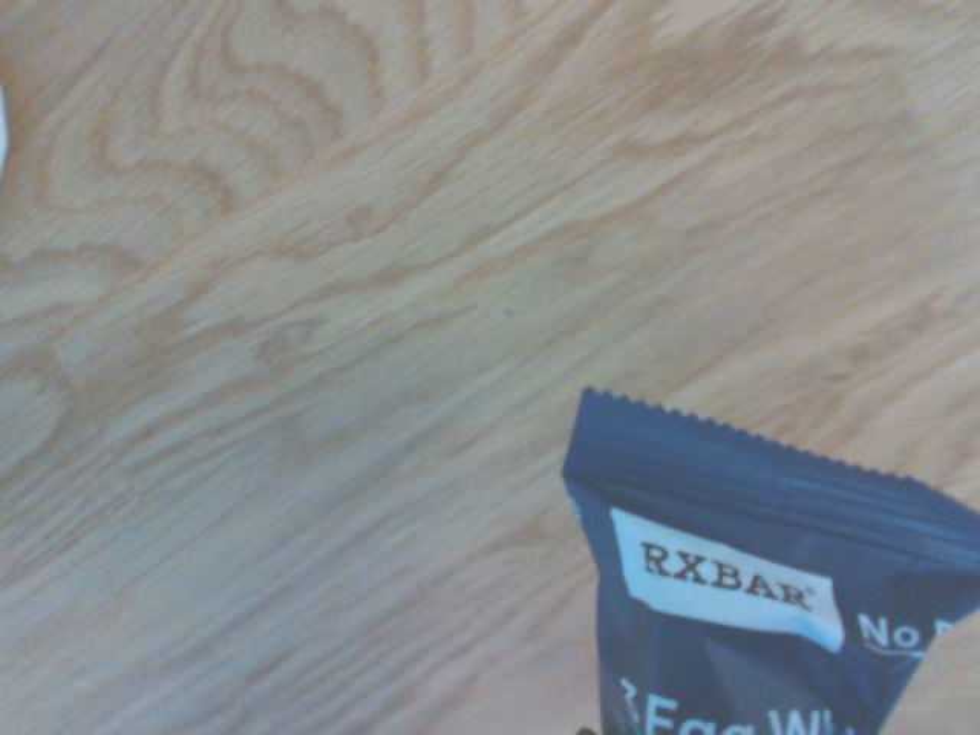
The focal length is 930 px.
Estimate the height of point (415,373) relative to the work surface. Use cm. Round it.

0 cm.

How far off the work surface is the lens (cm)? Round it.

21 cm.

